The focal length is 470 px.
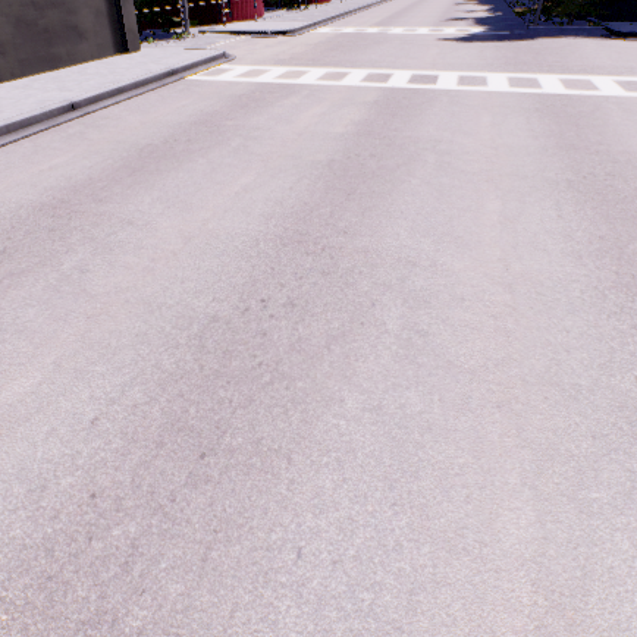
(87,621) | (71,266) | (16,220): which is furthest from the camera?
(16,220)

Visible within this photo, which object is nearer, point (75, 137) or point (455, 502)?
point (455, 502)

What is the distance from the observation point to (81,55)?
15889 mm

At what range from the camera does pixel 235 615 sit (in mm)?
2447

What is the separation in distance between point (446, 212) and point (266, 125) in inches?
215

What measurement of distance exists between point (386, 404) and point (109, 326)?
8.76 ft

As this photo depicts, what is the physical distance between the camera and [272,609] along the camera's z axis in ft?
8.16

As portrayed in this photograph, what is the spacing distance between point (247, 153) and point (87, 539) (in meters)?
7.47

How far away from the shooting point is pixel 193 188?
723cm

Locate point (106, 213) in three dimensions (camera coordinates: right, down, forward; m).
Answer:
(-3.06, -1.51, 6.40)

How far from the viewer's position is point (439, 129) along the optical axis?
10111 mm

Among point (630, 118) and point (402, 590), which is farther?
point (630, 118)

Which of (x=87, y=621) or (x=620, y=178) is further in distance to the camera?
(x=620, y=178)

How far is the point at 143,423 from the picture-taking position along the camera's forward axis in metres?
3.42

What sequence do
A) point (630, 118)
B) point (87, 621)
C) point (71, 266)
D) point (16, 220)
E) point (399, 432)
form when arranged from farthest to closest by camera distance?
point (630, 118)
point (16, 220)
point (71, 266)
point (399, 432)
point (87, 621)

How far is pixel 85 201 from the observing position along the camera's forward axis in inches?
265

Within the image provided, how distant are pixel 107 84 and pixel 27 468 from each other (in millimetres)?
13235

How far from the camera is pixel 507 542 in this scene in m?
2.90

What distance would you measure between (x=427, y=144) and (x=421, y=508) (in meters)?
7.83

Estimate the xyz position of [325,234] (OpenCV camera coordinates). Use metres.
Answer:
(0.05, -1.09, 6.06)

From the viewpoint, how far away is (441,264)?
18.1 ft

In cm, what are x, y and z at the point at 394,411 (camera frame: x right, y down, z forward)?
(55, 70, 367)

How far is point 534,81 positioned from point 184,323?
14365 mm
